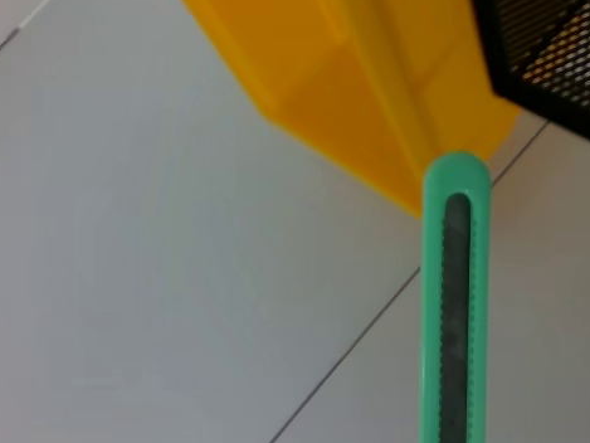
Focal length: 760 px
which one is more distant point (x=224, y=316) or point (x=404, y=28)
point (x=224, y=316)

Range to point (x=244, y=380) (centimetres)?
42.2

Estimate how far from the lens point (x=539, y=434) is. In centimetres, please.
36.4

Taking depth into account, what's the distance between point (x=10, y=168) and point (x=539, y=434) (centimetres)?
39.9

Depth difference? point (x=10, y=168) vs. point (x=238, y=267). In centimetres, please.
10.3

